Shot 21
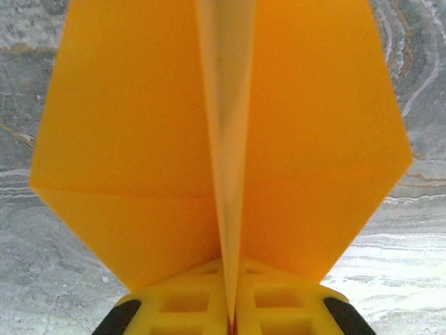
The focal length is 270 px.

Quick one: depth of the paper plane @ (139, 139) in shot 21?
around 79 mm
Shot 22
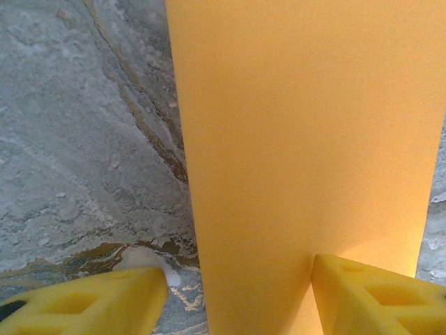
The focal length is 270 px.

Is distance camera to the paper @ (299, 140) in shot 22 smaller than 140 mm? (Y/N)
Y
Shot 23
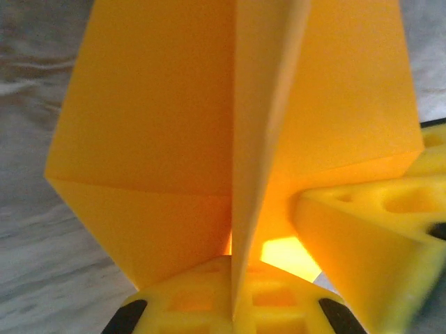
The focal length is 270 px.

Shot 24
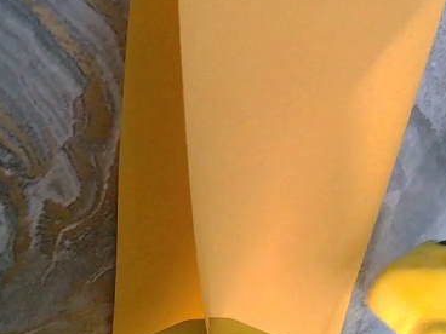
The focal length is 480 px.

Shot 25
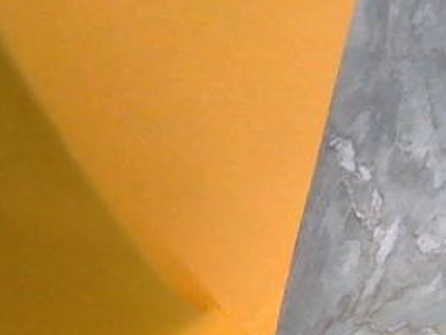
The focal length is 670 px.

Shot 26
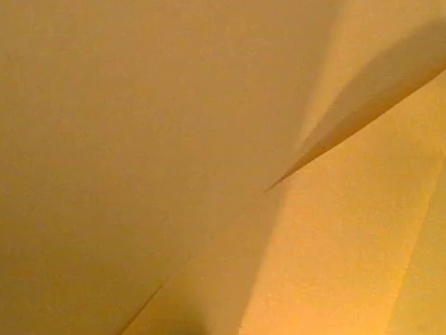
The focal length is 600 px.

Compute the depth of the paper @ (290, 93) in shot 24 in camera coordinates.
around 102 mm
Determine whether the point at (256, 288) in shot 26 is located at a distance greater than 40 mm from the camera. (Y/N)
Y
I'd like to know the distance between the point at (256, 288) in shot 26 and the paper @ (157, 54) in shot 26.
around 43 mm
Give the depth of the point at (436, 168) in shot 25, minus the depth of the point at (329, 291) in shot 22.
53 mm
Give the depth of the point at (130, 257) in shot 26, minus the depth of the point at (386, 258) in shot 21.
-32 mm
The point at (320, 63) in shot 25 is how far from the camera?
around 86 mm
